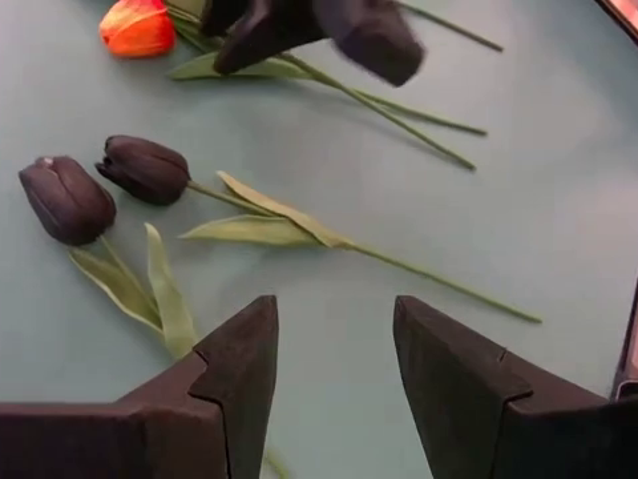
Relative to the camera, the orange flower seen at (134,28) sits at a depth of 25 cm.
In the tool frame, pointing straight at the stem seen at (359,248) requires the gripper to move down.
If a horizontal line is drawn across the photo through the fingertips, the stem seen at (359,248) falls above it.
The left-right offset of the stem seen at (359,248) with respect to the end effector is 3 cm right.
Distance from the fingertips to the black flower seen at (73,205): 15 cm.
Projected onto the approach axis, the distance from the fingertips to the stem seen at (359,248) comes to 17 cm.
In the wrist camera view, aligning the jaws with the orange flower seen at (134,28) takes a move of 11 cm left and 9 cm up.
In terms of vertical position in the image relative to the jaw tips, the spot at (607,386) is further down.
